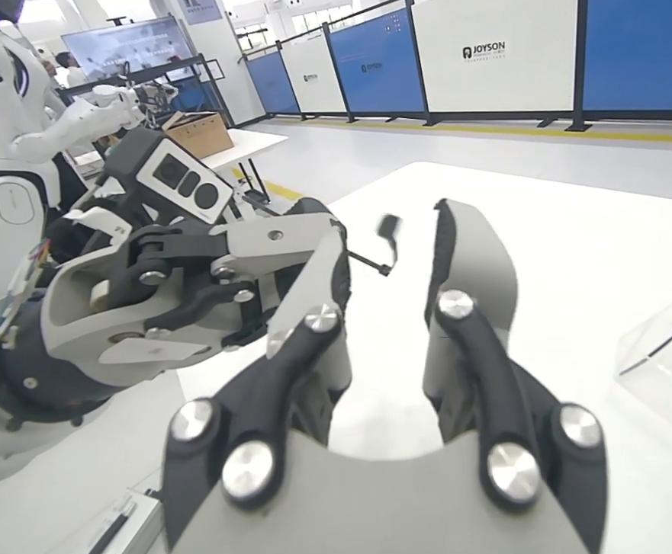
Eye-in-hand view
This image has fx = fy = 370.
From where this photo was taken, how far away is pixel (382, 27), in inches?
113.4

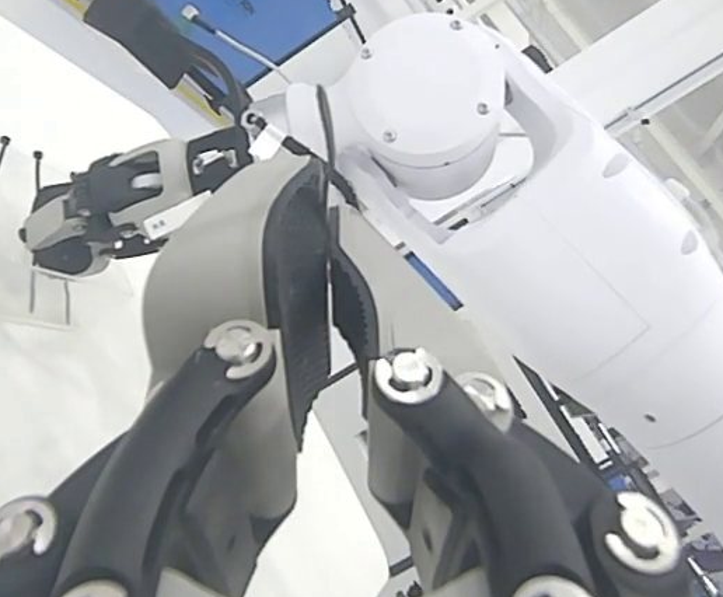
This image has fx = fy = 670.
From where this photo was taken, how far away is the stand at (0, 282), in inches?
14.3

